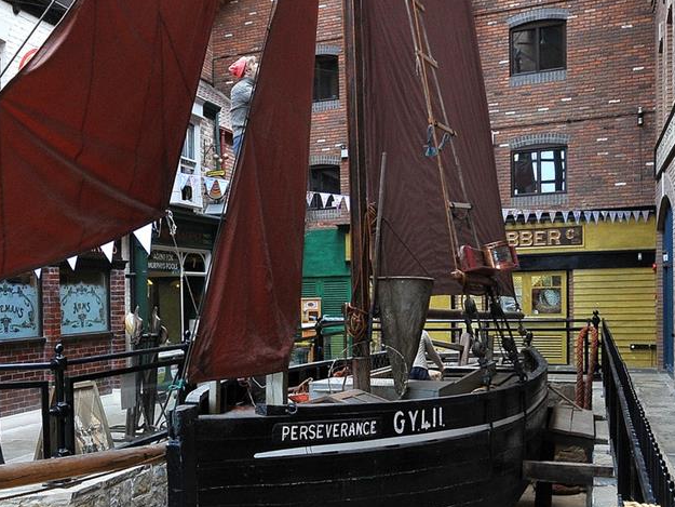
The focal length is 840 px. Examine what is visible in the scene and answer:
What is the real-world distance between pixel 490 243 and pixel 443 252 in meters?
1.35

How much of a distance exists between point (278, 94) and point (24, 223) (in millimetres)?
2404

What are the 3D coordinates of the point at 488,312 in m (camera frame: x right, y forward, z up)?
(1.59, 9.62, -0.67)

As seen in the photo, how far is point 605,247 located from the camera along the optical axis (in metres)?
20.3

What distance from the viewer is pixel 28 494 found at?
6.02 m

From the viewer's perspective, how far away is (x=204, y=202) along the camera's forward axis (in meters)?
17.6

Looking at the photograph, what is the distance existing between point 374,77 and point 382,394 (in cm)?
307

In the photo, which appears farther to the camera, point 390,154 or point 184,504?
point 390,154

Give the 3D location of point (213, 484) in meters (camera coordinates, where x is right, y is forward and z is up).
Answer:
(-0.77, 5.06, -1.42)

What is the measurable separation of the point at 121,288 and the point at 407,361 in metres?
7.03

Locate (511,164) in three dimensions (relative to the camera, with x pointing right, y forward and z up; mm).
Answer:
(4019, 21507, 2087)

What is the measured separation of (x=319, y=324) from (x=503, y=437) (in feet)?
15.4

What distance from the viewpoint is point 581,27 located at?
2125 cm

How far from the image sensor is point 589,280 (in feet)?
67.0

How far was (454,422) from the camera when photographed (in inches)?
246

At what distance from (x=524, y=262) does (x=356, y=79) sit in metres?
14.5

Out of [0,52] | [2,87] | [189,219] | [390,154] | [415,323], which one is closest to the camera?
[2,87]

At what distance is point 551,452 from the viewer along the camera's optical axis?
29.6 ft

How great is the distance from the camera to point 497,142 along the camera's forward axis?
2150 centimetres

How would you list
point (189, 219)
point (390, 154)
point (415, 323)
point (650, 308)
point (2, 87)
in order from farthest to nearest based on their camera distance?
1. point (650, 308)
2. point (189, 219)
3. point (390, 154)
4. point (415, 323)
5. point (2, 87)

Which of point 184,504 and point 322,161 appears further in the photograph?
point 322,161

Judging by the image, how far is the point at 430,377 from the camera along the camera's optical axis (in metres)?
8.17
